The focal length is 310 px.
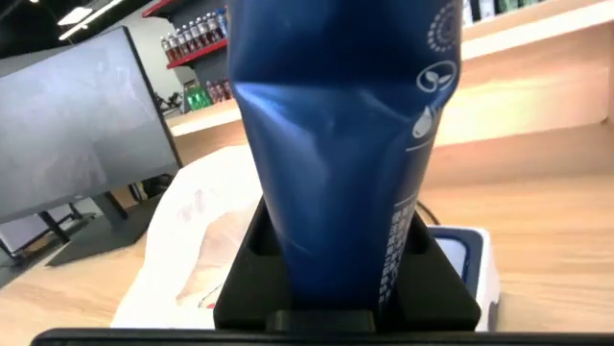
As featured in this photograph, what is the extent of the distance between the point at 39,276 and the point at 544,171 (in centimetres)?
94.6

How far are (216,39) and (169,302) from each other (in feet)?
6.946

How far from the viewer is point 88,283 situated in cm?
56.9

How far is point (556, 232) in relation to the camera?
324 mm

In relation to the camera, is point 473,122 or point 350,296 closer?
point 350,296

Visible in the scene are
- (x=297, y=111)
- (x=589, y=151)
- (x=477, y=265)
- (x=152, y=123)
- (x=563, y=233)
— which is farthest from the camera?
(x=152, y=123)

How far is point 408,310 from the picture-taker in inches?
2.63

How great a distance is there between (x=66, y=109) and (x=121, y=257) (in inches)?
12.19

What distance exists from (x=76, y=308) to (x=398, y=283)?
61.8cm

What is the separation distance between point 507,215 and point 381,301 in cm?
36.6

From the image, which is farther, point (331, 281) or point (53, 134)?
point (53, 134)

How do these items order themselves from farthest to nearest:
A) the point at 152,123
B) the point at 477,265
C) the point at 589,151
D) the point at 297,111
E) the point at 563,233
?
the point at 152,123 → the point at 589,151 → the point at 563,233 → the point at 477,265 → the point at 297,111

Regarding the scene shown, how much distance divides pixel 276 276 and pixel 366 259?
25 millimetres

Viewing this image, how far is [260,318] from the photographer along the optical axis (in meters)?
0.066

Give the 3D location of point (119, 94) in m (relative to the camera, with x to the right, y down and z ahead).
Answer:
(-0.360, -0.148, 0.607)

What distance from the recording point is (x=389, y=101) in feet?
0.152

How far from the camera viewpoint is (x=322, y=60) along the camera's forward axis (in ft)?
0.146

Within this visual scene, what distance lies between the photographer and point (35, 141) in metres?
0.647

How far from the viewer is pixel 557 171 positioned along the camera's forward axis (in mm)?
404

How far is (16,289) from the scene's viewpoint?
0.659 m

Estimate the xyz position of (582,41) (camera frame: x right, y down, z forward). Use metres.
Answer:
(0.353, -0.166, 0.407)

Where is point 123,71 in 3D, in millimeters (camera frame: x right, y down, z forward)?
(-343, -187, 590)

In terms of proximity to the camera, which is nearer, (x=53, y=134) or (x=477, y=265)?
(x=477, y=265)
